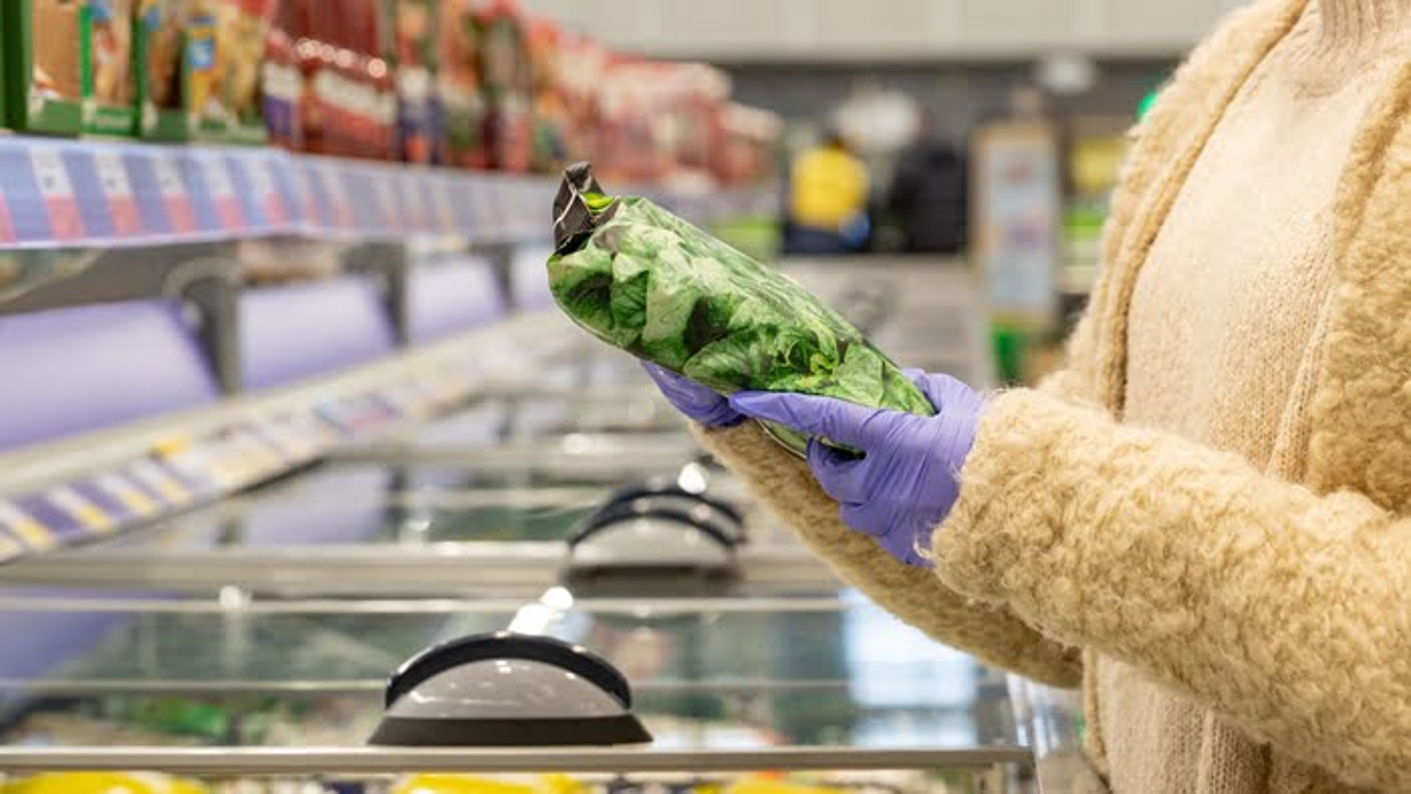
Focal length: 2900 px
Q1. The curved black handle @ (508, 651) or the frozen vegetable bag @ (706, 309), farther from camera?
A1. The curved black handle is farther.

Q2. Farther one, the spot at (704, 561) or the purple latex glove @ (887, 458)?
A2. That would be the spot at (704, 561).

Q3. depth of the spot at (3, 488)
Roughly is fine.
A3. 2.2 metres or so.

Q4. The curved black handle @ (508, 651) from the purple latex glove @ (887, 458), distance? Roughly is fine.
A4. Roughly 0.4 metres.

